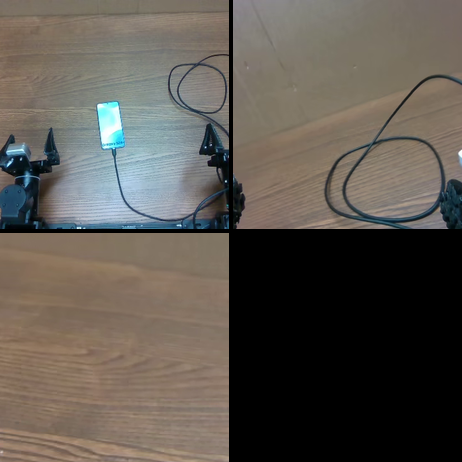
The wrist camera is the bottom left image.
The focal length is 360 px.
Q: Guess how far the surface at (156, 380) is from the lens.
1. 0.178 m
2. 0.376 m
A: 2
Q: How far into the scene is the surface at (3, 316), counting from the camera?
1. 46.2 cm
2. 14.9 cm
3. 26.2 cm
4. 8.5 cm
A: 1
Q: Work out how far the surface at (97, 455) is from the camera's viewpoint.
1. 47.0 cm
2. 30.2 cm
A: 2
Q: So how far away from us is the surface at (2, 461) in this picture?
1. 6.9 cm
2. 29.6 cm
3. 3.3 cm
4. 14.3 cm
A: 2
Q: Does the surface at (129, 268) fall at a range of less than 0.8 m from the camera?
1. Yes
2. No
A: 1
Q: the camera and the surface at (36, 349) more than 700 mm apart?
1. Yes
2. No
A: 2
